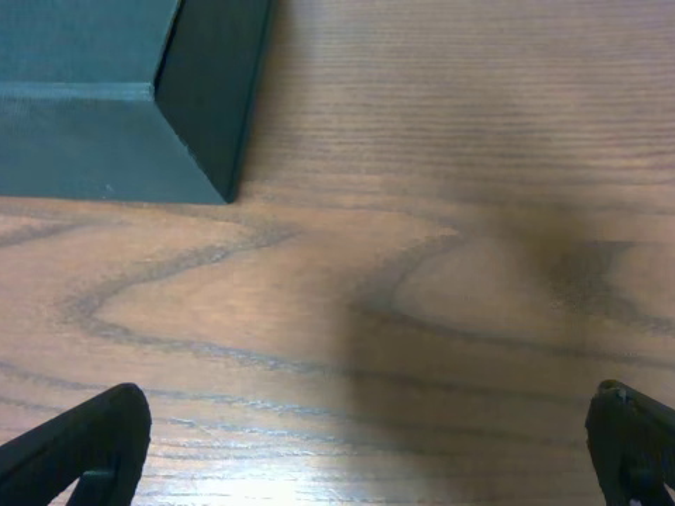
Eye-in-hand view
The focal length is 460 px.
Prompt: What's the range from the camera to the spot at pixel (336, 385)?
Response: approximately 19.7 cm

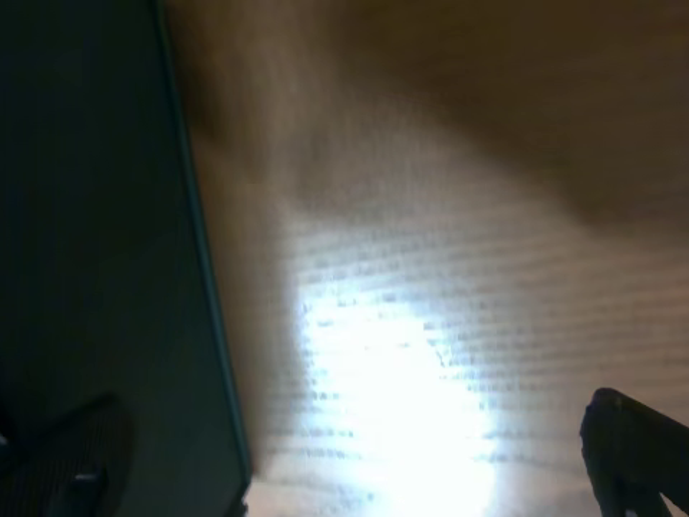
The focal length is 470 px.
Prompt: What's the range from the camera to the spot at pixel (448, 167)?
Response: approximately 13.7 cm

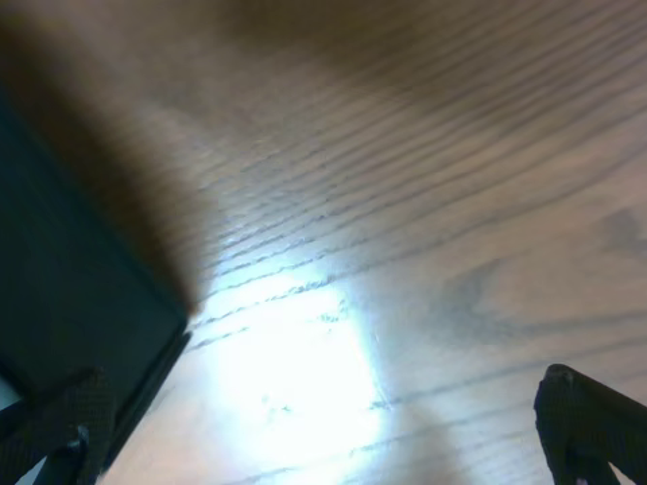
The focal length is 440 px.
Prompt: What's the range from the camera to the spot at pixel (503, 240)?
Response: approximately 18.3 cm

